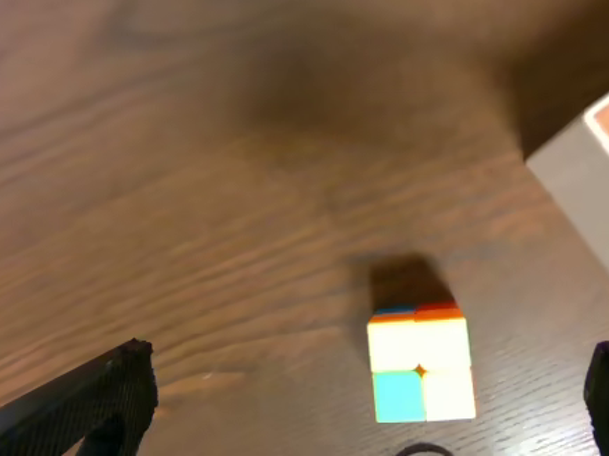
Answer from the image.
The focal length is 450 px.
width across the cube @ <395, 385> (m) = 0.02
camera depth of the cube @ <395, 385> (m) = 0.22
